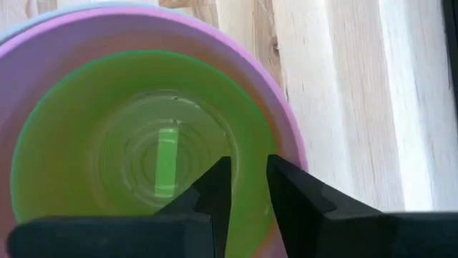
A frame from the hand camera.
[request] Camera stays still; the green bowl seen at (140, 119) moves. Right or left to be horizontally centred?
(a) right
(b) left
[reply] (a)
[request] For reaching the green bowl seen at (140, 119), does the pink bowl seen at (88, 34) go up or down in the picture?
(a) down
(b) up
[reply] (a)
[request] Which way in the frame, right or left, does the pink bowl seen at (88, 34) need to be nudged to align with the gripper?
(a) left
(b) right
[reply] (b)
